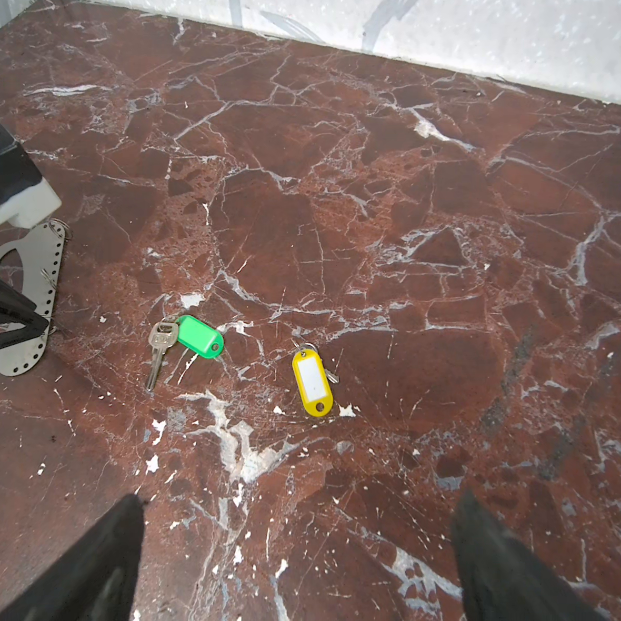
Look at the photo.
If the yellow-tagged key at pixel (312, 380) were stacked directly on top of the green-tagged key at pixel (160, 346), which way would the yellow-tagged key at pixel (312, 380) have to shift sideways in the image: left or right?
[a] left
[b] right

[a]

Suppose the yellow-tagged key at pixel (312, 380) leans over sideways onto the green-tagged key at pixel (160, 346). Which side of the yellow-tagged key at pixel (312, 380) should be propped, right or left, camera's view?
[a] right
[b] left

[b]

